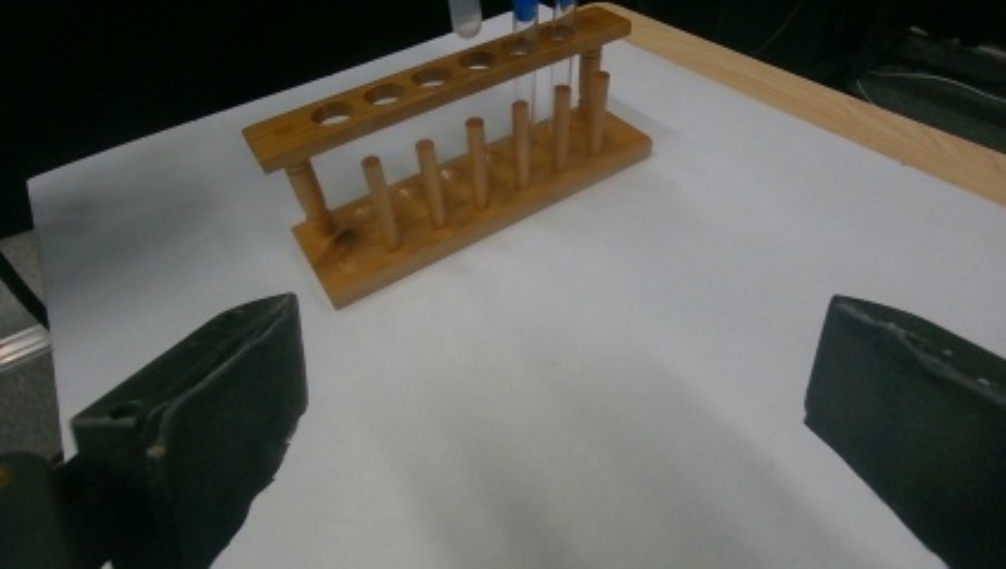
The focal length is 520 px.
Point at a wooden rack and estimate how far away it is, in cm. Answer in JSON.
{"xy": [371, 240], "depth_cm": 30.5}
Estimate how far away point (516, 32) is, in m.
0.309
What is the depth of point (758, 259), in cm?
29.7
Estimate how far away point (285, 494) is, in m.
0.222
